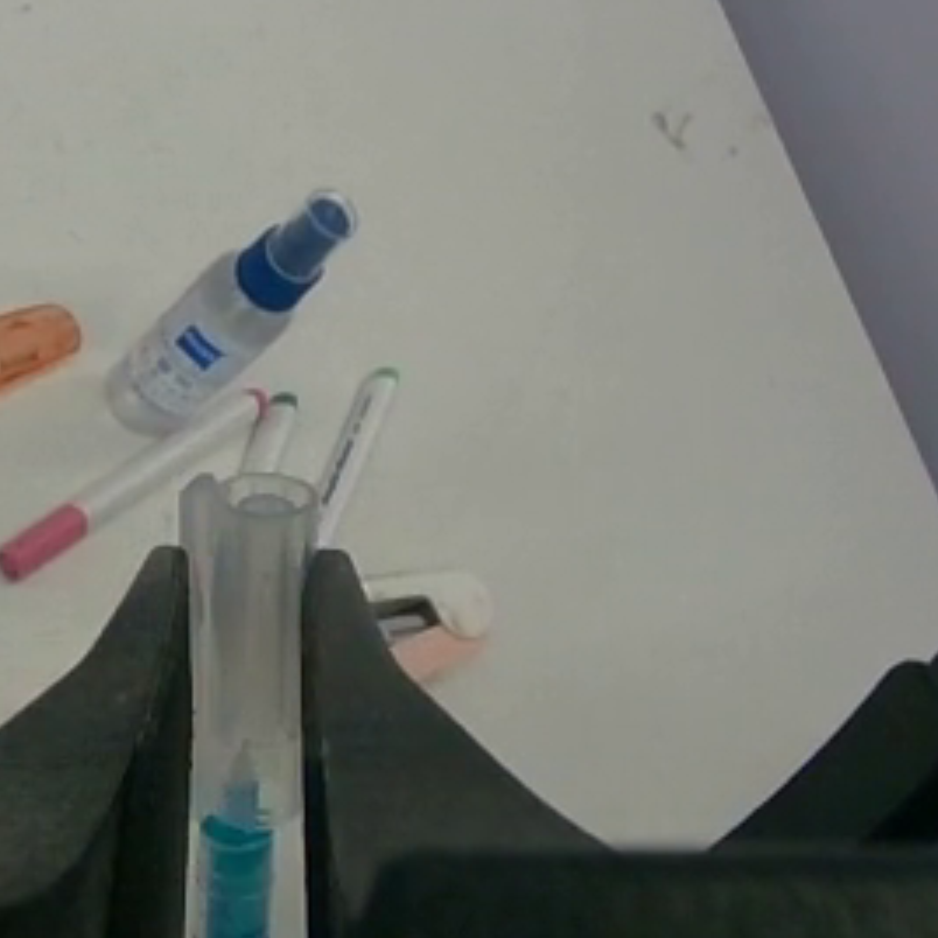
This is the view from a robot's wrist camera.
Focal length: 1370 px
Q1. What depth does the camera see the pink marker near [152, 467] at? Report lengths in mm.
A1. 476 millimetres

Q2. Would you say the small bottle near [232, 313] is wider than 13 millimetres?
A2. yep

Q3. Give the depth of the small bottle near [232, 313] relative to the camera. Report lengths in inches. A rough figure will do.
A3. 17 inches

